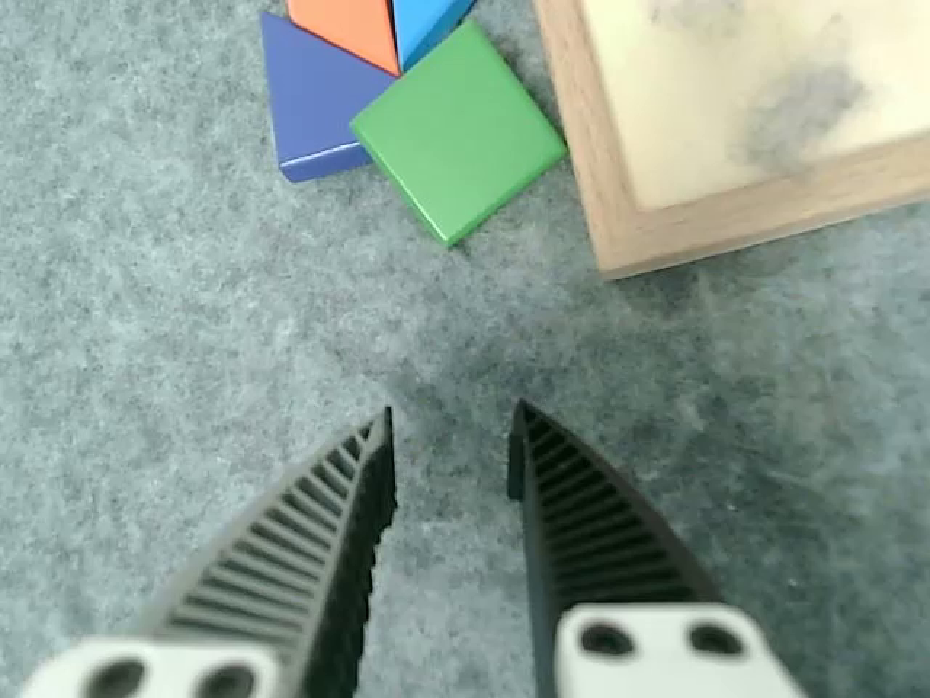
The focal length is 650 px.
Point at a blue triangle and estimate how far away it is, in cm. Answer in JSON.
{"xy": [321, 86], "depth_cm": 16.0}
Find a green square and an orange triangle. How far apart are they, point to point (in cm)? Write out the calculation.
Green square: at (457, 131), depth ≈ 14.3 cm
Orange triangle: at (356, 25), depth ≈ 16.1 cm
Gap across the image ≈ 4.0 cm
Depth gap = 16.1 - 14.3 = 1.8 cm
Straight-line distance = √(gap across the image² + depth gap²) = √(4.0² + 1.8²) = 4.4 cm
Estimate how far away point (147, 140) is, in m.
0.177
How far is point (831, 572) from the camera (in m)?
0.125
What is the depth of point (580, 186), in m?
0.138
